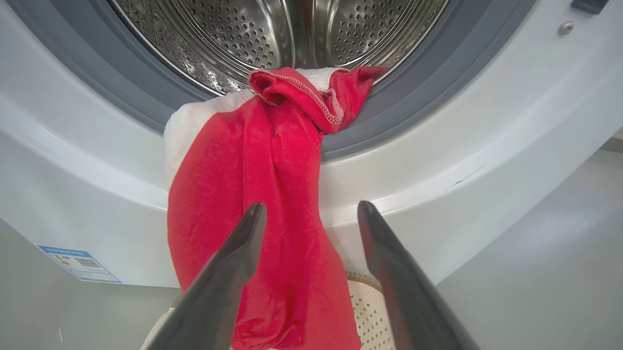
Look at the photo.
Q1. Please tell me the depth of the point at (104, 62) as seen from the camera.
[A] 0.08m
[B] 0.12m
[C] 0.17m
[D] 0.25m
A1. C

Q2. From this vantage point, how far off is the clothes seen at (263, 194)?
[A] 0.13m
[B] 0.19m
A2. B

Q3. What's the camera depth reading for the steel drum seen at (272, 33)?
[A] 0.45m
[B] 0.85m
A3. A

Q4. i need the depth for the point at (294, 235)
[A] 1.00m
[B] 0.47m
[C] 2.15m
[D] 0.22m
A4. D

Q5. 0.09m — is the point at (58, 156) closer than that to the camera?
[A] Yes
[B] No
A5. B

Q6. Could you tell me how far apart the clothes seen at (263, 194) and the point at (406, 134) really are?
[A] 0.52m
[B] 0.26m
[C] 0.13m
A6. C

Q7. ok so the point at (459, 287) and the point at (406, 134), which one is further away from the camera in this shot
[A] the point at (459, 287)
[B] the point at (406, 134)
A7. A

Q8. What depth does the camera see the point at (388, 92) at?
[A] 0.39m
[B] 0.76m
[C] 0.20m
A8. C

